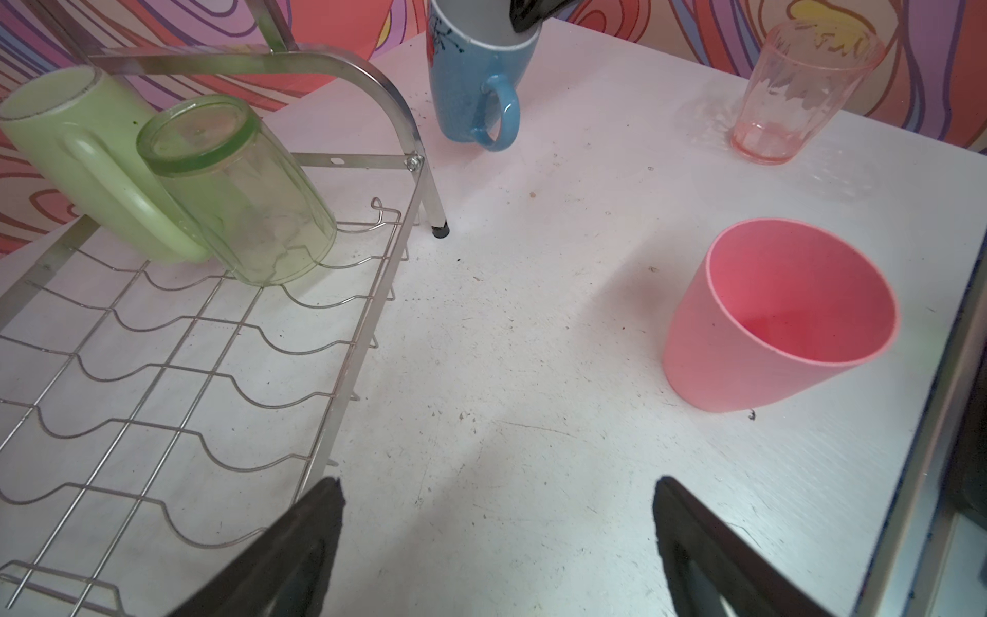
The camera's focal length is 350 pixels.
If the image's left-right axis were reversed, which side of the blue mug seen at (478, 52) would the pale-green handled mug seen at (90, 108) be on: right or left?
Right
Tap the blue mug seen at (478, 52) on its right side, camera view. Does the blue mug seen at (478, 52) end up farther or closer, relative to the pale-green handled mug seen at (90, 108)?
Closer
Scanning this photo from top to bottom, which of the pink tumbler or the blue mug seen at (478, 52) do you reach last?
The pink tumbler
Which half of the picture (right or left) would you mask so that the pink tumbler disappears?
Right
